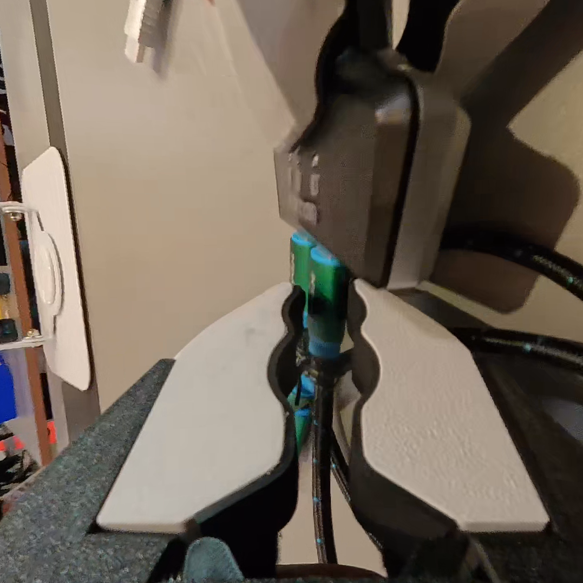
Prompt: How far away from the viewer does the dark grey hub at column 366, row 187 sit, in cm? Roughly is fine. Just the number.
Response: 9

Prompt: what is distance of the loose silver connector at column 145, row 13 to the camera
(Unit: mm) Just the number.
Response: 245

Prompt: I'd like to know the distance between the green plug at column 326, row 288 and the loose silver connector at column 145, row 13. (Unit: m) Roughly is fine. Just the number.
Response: 0.21

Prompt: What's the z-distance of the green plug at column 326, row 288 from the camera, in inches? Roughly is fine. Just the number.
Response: 5

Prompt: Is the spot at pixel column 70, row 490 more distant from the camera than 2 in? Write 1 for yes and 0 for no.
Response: 1

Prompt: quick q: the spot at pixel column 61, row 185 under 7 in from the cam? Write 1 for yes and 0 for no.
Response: 0

